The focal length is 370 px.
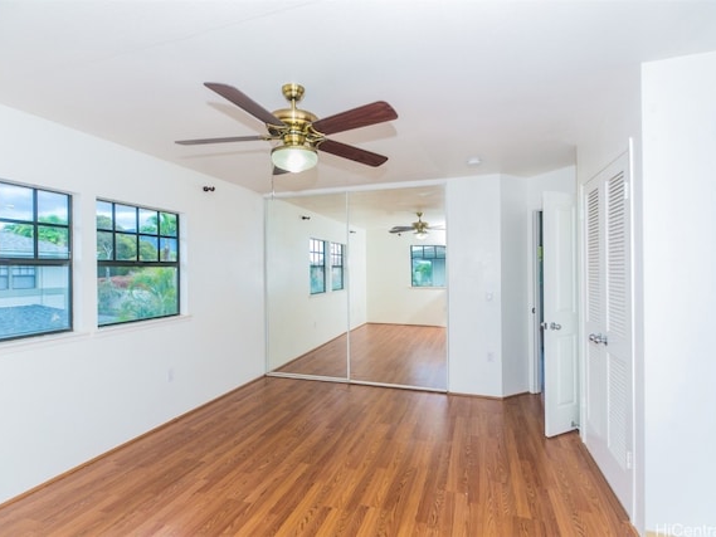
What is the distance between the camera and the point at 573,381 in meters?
3.23

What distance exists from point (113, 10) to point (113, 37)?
199mm

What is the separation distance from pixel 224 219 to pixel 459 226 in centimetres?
271

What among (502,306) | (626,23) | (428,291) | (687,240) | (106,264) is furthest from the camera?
(428,291)

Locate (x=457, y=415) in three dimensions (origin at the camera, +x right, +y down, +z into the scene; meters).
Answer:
(0.97, 1.44, 3.61)

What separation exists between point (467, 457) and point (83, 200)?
3.48 meters

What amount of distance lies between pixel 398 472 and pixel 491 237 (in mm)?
2620

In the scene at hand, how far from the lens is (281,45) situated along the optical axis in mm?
1662

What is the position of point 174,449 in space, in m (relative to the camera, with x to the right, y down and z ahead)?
(-1.49, 1.47, 2.97)

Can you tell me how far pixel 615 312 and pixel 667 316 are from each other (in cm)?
46

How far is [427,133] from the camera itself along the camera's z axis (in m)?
2.80

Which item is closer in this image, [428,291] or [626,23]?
[626,23]

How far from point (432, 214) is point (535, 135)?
353 centimetres

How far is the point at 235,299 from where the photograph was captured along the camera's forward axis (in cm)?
446

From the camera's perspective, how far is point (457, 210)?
4.23 metres

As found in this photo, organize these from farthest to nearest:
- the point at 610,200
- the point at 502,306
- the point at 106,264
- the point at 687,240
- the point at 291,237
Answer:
1. the point at 291,237
2. the point at 502,306
3. the point at 106,264
4. the point at 610,200
5. the point at 687,240

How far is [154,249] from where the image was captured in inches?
136

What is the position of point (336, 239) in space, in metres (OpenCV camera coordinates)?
(-0.36, -0.48, 6.15)

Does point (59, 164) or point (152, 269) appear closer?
point (59, 164)

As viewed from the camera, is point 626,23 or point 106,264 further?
point 106,264

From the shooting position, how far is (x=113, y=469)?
267cm

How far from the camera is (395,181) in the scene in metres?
4.40

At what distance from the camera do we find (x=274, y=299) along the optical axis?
5153 millimetres
